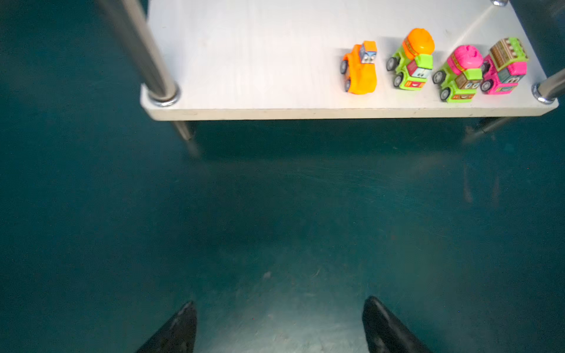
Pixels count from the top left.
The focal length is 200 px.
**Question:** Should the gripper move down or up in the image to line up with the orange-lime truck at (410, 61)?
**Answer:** up

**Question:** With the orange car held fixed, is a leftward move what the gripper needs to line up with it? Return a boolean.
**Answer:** False

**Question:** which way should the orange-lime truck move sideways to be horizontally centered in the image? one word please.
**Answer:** left

